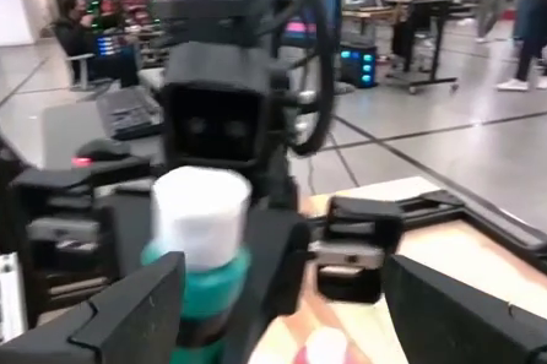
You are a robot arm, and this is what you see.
**Aligning with the teal bottle at column 205, row 273. Lateral correction? Vertical correction? Report lengths in centimeters. Reply in plain English.**
Shift it 2.3 cm left and 0.6 cm down.

**Along the approach direction, how far must the gripper still advance to reach the teal bottle at column 205, row 273? Report lengths in centimeters. Reply in plain English.**
Close to 0.8 cm.

